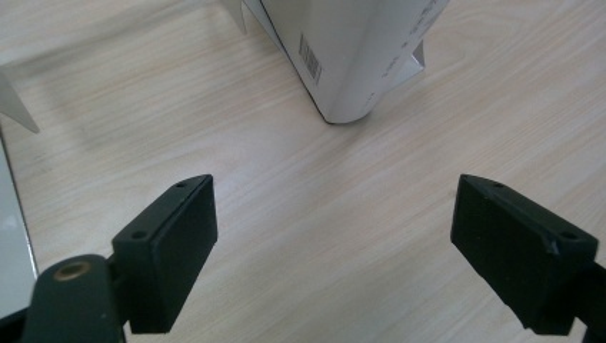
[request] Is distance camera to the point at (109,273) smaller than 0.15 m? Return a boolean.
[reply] True
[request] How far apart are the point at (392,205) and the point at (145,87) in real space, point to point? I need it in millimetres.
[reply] 177 mm.
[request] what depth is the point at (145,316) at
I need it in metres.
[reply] 0.067 m.
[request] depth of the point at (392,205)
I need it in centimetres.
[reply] 20.2 cm.
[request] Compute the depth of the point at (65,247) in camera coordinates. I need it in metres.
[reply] 0.172 m.
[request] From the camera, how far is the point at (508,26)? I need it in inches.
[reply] 10.0 in.
